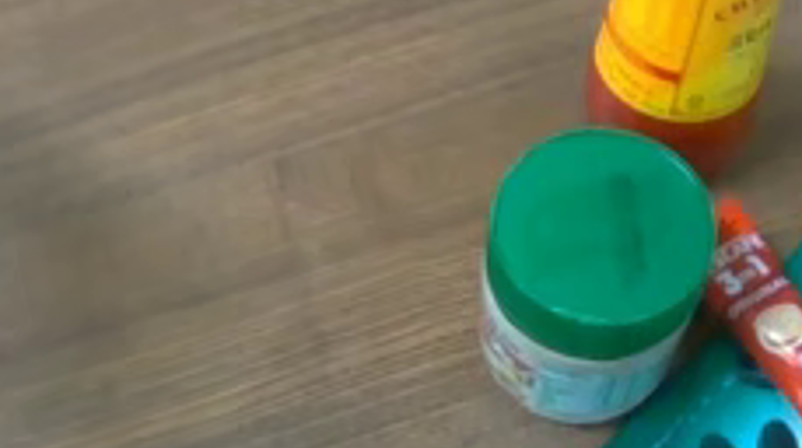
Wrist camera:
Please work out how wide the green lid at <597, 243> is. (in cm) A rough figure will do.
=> About 6 cm across.
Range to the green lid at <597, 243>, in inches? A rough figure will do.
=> Somewhere near 13 in.
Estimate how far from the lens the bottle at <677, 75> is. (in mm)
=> It's roughly 368 mm from the lens.
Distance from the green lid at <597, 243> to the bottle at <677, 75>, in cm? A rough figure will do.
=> Roughly 8 cm.
